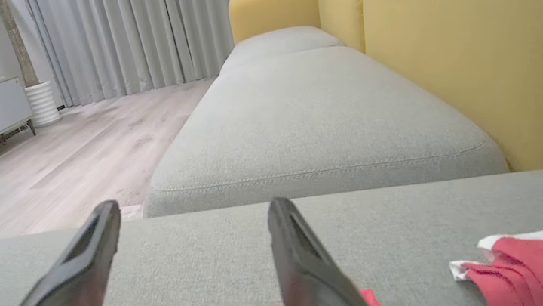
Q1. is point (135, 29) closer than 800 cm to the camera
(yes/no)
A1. Yes

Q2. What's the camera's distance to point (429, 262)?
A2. Approx. 28.7 cm

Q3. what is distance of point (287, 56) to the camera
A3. Approx. 140.9 cm

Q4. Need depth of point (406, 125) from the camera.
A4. Approx. 62.9 cm

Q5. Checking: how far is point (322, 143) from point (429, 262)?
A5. Approx. 33.9 cm

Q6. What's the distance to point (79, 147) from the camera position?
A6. Approx. 213.7 cm

